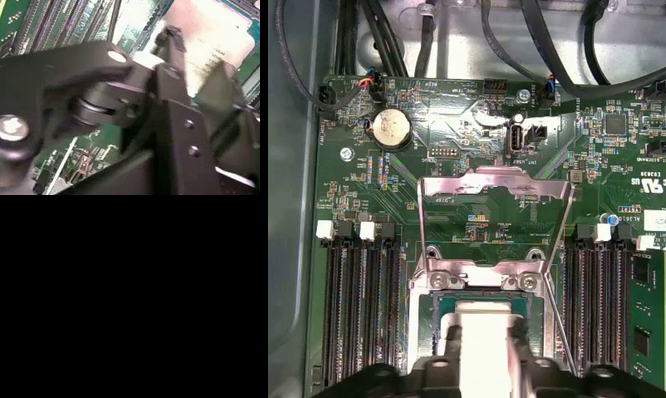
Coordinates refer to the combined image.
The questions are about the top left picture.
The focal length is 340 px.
### Is distance camera to the spot at pixel (100, 41) smaller than 30cm?
yes

### which is nearer, the spot at pixel (101, 112) or the cpu located at (212, 32)
the spot at pixel (101, 112)

### Not the pixel distance, the real one: how far is the spot at pixel (231, 45) from the cpu located at (212, 32)? A rough figure will do.
approximately 1cm

### Which is nearer in depth, the spot at pixel (173, 3) or the spot at pixel (108, 79)?
the spot at pixel (108, 79)

### What's the depth to the spot at pixel (231, 45)? A rough figure will do.
approximately 15cm

### distance from camera to the spot at pixel (172, 149)? A rough figure will do.
approximately 8cm

